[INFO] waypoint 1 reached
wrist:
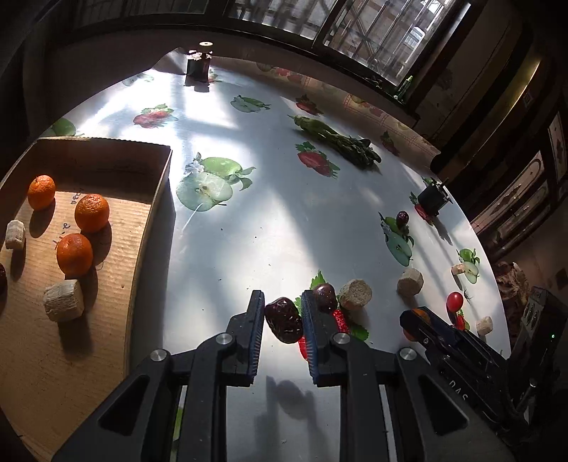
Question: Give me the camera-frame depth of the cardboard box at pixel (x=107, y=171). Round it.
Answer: Maybe 17 cm.

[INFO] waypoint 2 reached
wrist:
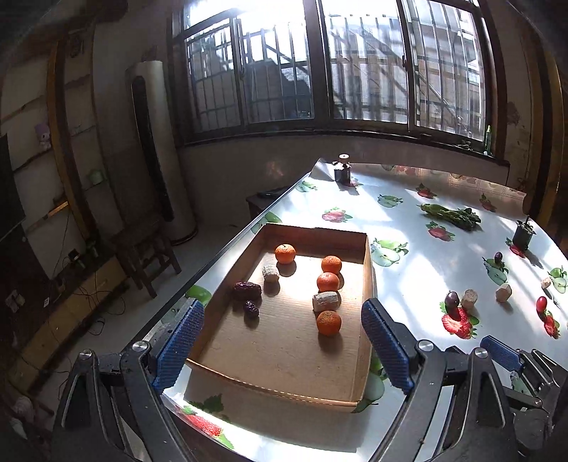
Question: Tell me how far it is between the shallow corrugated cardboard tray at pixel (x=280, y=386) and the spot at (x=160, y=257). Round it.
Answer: Around 170 cm.

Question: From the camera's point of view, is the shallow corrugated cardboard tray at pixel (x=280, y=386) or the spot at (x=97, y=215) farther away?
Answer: My answer is the spot at (x=97, y=215).

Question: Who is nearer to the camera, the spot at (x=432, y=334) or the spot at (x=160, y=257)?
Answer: The nearer one is the spot at (x=432, y=334).

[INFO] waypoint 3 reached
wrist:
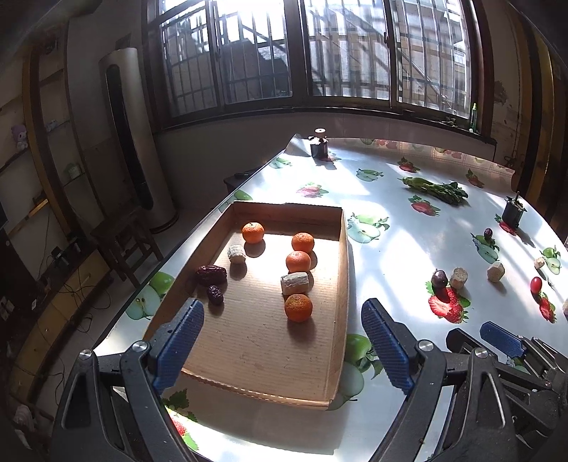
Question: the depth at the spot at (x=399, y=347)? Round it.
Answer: 7 cm.

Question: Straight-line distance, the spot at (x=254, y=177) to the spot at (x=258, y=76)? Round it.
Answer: Straight line: 133 cm.

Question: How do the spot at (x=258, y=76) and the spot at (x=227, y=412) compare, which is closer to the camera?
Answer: That's the spot at (x=227, y=412).

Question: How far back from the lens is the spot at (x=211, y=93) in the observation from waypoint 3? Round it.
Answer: Somewhere near 147 cm.

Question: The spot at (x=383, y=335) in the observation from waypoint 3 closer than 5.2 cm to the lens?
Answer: No

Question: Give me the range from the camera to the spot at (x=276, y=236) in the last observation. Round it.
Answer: Close to 36 cm.

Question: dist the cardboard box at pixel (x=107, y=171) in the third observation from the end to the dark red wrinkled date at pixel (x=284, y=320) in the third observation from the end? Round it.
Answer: It's about 23 cm.

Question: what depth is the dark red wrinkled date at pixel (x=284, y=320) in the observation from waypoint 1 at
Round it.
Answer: About 12 cm.

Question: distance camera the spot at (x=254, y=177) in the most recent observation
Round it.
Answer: That's 52 cm.

